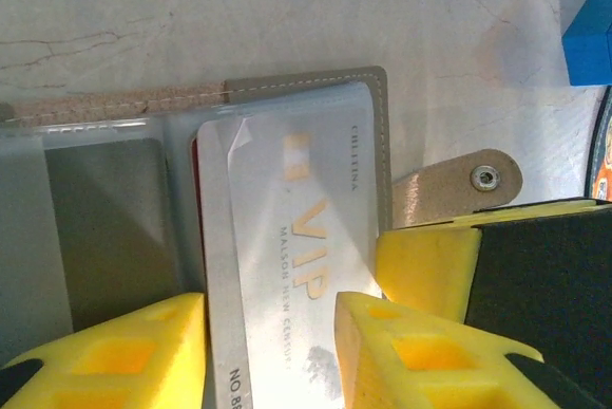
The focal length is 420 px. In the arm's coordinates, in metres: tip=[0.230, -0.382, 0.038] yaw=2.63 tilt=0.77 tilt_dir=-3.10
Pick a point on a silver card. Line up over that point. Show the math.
Silver card: pixel (290, 221)
Where the gripper would land: (253, 305)
Gap right in the picture ≈ 0.011 m
Gap up in the picture ≈ 0.019 m
Picture right, in the arm's axes = (cos(yaw), sin(yaw)) = (cos(2.63), sin(2.63)) = (-0.872, 0.490)
Picture up, in the arm's axes = (-sin(yaw), cos(yaw)) = (-0.490, -0.872)
Move = gap right * picture right + gap up * picture up = 0.011 * (-0.872, 0.490) + 0.019 * (-0.490, -0.872) = (-0.019, -0.011) m
Goal = tip + move = (0.230, -0.382) + (-0.019, -0.011) = (0.211, -0.393) m
Distance to move = sqrt((-0.019)^2 + (-0.011)^2) = 0.022 m
Lined up to begin with (within 0.02 m)? 0.022 >= 0.02, so no
